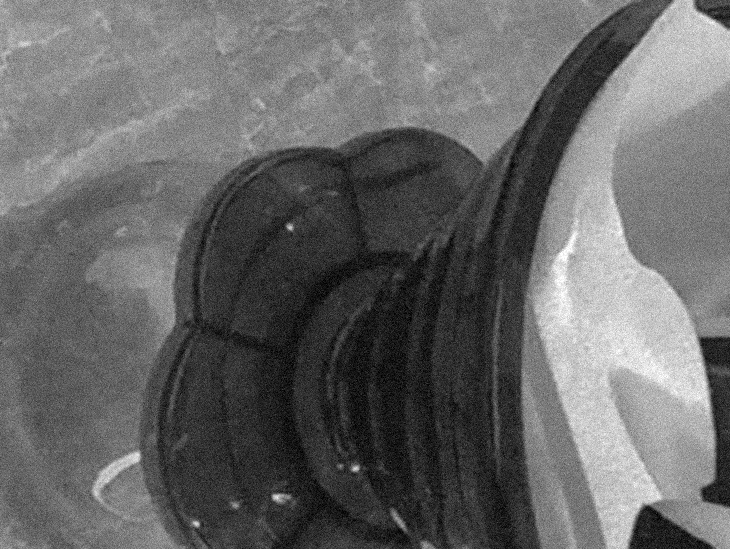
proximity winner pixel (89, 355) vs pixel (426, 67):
pixel (89, 355)
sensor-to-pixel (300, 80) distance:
30.7 centimetres
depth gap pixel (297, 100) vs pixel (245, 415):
12.7 centimetres
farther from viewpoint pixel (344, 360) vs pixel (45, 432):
pixel (45, 432)
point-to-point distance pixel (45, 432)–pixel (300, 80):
12.3 centimetres
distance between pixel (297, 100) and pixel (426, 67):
5.1 centimetres
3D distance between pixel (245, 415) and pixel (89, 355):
8.9 centimetres
